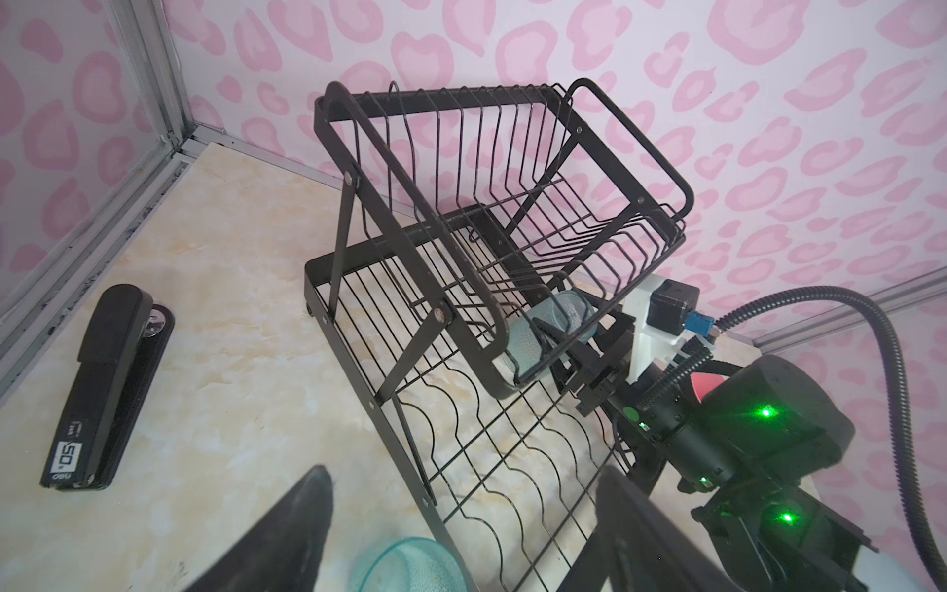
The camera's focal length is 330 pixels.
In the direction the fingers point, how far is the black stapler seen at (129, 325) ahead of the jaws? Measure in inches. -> 7.0 inches
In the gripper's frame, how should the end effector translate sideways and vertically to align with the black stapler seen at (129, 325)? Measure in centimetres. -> 27.2 centimetres left, then 5.6 centimetres down
